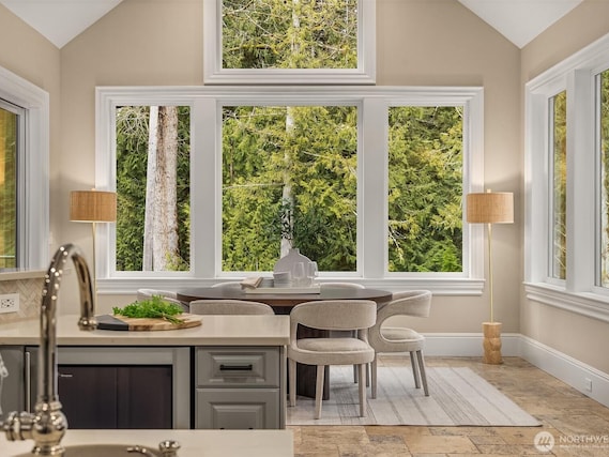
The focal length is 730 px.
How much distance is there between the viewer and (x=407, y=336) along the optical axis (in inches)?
207

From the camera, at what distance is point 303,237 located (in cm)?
708

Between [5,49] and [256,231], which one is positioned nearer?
[5,49]

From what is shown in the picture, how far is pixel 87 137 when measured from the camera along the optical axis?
6922mm

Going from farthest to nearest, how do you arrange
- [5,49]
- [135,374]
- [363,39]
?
[363,39] → [5,49] → [135,374]

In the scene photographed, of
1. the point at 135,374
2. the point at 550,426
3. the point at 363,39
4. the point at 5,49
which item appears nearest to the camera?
the point at 135,374

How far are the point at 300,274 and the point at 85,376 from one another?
114 inches

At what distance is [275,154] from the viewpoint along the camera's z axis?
7.06 metres

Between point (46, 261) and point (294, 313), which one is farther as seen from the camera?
point (46, 261)

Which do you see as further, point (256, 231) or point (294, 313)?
point (256, 231)

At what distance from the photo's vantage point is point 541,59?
6.44 meters

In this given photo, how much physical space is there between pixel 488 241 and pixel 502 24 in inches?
78.8

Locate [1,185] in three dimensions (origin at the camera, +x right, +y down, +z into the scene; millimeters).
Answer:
(-2472, -349, 5952)

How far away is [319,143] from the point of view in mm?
7078

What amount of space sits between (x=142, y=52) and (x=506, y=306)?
419 centimetres

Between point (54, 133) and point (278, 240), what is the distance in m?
2.32

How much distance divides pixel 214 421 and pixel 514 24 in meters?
5.18

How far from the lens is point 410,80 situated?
6.94 meters

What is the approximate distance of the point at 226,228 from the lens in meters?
7.10

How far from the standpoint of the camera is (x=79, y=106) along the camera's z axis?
6901 millimetres

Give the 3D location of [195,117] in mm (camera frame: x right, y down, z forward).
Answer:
(-1035, -1055, 6950)

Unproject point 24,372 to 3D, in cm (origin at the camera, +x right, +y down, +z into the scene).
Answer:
(-105, 54, 273)

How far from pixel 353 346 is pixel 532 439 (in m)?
1.19
